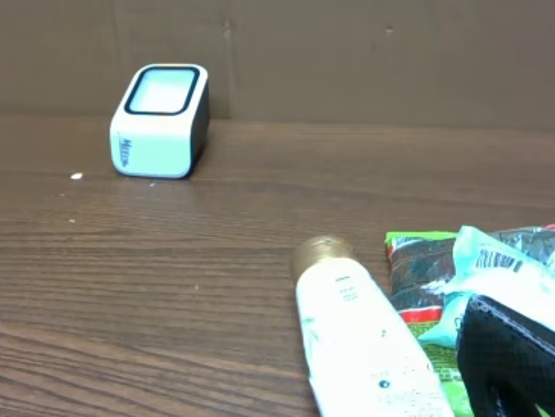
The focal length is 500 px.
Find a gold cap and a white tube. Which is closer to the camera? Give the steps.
Gold cap: pixel (320, 248), depth ~ 33.8 cm
White tube: pixel (371, 373), depth ~ 25.4 cm
Comparison: 25.4 < 33.8
Answer: white tube
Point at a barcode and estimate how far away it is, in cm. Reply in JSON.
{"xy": [493, 258], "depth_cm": 27.9}
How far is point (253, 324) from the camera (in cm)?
33.9
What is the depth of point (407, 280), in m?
0.33
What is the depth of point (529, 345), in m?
0.07
